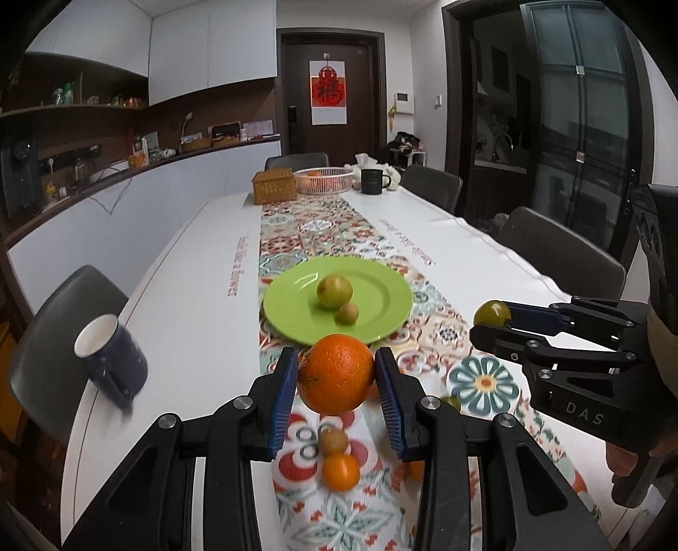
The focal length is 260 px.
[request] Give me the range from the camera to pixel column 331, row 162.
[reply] 230.5 cm
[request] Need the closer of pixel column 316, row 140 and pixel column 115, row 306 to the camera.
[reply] pixel column 115, row 306
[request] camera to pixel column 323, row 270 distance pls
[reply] 45.3 cm
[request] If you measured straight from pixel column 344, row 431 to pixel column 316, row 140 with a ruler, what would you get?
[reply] 246.1 cm
